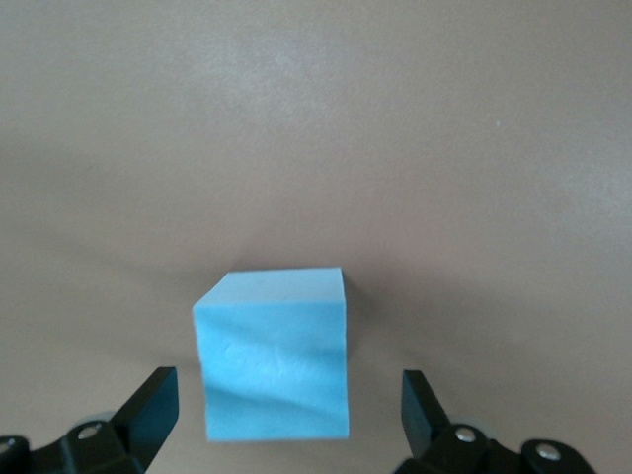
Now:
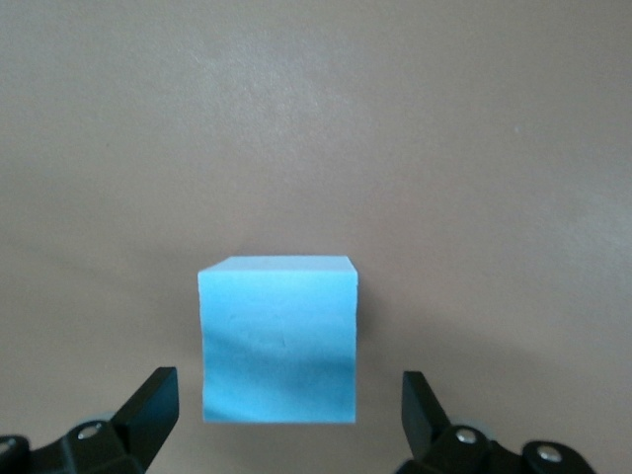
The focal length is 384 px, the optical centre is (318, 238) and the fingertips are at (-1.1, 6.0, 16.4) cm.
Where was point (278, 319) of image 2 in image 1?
[271, 347]
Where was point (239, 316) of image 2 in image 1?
[234, 345]
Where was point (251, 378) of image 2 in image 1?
[249, 402]
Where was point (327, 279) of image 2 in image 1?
[316, 308]
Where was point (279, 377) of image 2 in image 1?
[275, 400]
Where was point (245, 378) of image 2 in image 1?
[243, 402]
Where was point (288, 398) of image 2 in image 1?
[284, 418]
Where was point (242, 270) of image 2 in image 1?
[235, 300]
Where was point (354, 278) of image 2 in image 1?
[342, 307]
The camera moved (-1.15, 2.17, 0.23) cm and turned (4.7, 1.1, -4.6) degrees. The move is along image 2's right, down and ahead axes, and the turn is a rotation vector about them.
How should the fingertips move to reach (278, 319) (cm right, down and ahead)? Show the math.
Match in image 1: (271, 347)
Lens distortion: small
Without the rotation = (271, 347) rotated by (-4.7, -1.1, 4.6) degrees = (252, 378)
Shift in y = 378 - 319 = 59 px
Pixels from centre = 378 - 238 = 140 px
Depth = (focal length * move down - pixels from centre * move ahead) / shift = (384 * 2.17 - 140 * 0.23) / 59 = (833.28 - 32.2) / 59 = 801.08 / 59 = 13.6 cm
Right of the camera = (x - centre x) * depth / focal length = (278 - 318) * 13.6 / 384 = -1.4 cm
Down from the camera = (y - centre y) * depth / focal length = (319 - 238) * 13.6 / 384 = 2.9 cm
From the fingertips = (right, down, depth) - fingertips = (-1.4, 2.9, 13.6) - (-1.1, 6.0, 16.4) = (-0.3, -3.1, -2.8) cm
Between the fingers? no
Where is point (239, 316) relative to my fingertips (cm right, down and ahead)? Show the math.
Match in image 1: (234, 345)
Lens distortion: small
Without the rotation = (234, 345) rotated by (-4.7, -1.1, 4.6) degrees = (214, 373)
Shift in y = 373 - 316 = 57 px
Pixels from centre = 373 - 238 = 135 px
Depth = (focal length * move down - pixels from centre * move ahead) / shift = (384 * 2.17 - 135 * 0.23) / 57 = (833.28 - 31.05) / 57 = 802.23 / 57 = 14.1 cm
Right of the camera = (x - centre x) * depth / focal length = (239 - 318) * 14.1 / 384 = -2.9 cm
Down from the camera = (y - centre y) * depth / focal length = (316 - 238) * 14.1 / 384 = 2.9 cm
From the fingertips = (right, down, depth) - fingertips = (-2.9, 2.9, 14.1) - (-1.1, 6.0, 16.4) = (-1.8, -3.1, -2.3) cm
Between the fingers? no
